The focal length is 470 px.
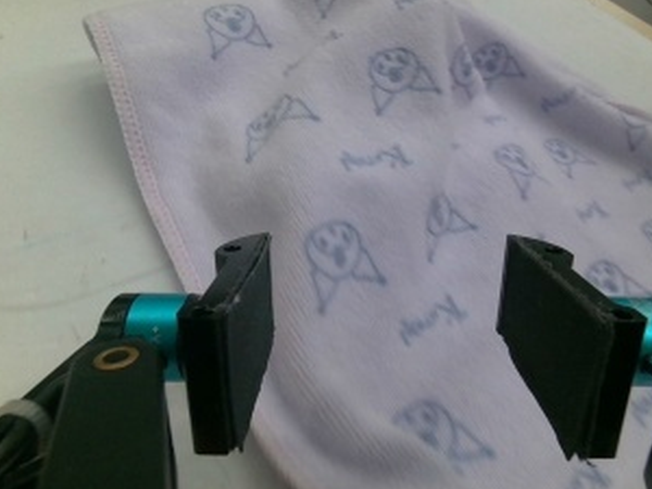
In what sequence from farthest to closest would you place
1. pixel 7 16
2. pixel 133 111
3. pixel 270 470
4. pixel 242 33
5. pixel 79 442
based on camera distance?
pixel 7 16, pixel 242 33, pixel 133 111, pixel 270 470, pixel 79 442

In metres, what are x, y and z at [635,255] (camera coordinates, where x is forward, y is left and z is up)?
(0.192, -0.130, -0.005)

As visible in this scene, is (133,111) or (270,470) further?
(133,111)

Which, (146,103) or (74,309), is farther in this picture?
(146,103)

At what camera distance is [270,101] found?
0.176 meters

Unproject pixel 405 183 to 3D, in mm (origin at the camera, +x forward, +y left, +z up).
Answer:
(163, -28, 21)

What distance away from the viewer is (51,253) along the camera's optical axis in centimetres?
14.4

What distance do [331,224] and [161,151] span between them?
0.228 feet

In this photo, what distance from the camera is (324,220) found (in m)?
0.135

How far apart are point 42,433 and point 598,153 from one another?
0.828ft

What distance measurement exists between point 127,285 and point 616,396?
0.127 meters

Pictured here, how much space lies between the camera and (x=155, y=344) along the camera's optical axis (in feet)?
0.245

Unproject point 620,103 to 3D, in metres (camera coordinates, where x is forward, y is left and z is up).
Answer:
(0.287, -0.184, 0.088)

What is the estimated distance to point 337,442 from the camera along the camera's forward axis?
0.098 metres

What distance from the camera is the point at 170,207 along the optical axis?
0.153 metres

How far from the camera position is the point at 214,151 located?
16.5cm

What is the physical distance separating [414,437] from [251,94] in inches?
5.28

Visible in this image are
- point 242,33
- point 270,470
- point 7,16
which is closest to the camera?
point 270,470

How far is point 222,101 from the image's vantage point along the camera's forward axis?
17.6 cm

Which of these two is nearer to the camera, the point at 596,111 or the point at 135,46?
the point at 135,46

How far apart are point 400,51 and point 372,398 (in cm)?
13.8

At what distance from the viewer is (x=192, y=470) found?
0.377 ft

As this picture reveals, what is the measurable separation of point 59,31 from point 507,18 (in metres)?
0.284
